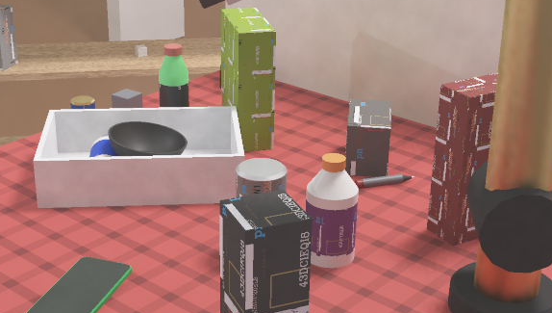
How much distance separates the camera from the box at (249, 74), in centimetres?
149
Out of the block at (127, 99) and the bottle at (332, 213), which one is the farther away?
block
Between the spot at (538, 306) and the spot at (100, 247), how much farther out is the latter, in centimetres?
17
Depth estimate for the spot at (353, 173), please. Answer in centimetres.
146
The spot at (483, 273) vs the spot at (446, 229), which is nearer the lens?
spot at (483, 273)
